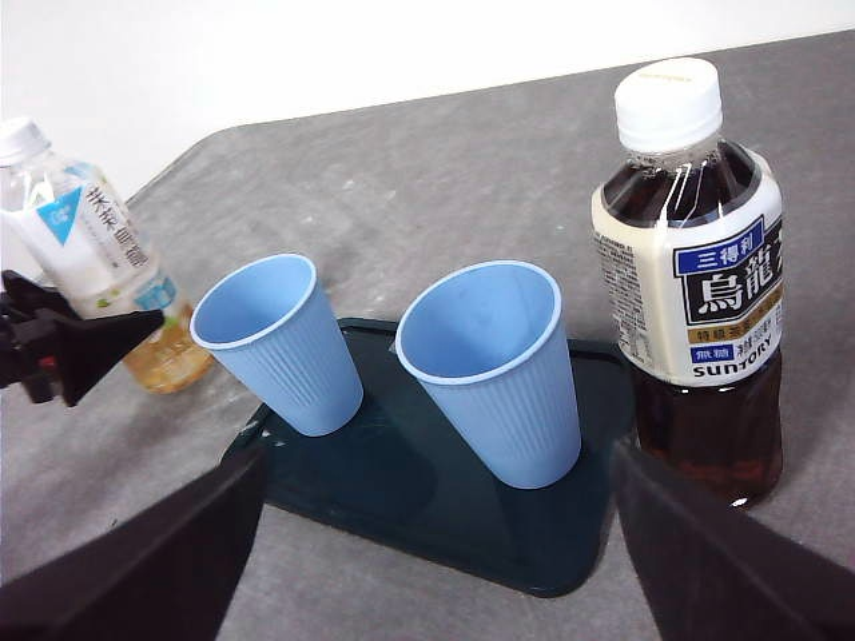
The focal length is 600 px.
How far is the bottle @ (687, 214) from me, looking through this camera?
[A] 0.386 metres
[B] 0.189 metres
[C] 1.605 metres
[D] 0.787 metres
[B] 0.189 metres
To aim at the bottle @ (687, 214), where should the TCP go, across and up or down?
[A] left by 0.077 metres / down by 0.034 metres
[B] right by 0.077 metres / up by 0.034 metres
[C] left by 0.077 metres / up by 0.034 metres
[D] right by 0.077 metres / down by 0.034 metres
[B] right by 0.077 metres / up by 0.034 metres
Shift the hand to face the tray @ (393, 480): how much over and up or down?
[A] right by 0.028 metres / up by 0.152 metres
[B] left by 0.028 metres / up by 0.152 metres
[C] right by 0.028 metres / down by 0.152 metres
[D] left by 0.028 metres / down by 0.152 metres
[D] left by 0.028 metres / down by 0.152 metres
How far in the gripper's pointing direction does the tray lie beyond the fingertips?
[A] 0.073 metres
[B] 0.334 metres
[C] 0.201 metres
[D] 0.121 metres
[C] 0.201 metres
